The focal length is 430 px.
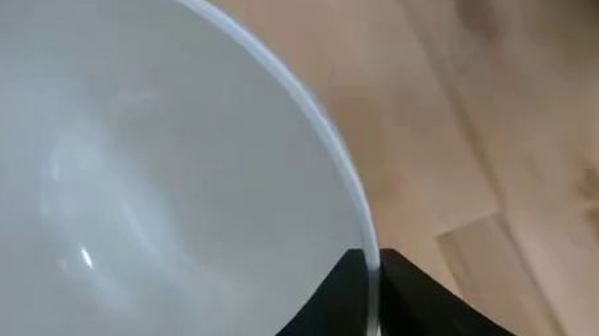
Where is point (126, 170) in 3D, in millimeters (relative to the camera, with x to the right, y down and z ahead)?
(-57, 1, 145)

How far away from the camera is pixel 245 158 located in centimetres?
13.0

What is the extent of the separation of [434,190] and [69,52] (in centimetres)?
17.7

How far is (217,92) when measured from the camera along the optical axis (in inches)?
4.81

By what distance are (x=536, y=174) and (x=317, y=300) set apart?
17.7 centimetres

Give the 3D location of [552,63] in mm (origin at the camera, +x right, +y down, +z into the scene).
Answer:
(124, -51, 200)

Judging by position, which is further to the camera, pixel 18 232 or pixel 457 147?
pixel 457 147

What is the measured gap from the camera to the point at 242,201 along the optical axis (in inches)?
5.35

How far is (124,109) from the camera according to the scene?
0.135 m

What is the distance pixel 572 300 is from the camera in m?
0.203

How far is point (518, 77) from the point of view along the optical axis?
206 mm

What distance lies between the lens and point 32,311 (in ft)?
0.480

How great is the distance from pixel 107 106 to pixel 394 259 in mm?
97

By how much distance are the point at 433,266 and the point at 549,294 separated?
6.1 centimetres

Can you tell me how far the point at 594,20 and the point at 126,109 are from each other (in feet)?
0.677

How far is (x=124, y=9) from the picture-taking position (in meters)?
0.114

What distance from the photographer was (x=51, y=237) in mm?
149

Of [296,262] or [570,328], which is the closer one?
[296,262]

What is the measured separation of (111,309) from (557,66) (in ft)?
0.724

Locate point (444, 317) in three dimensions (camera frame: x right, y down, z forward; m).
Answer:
(0.024, 0.024, 0.066)
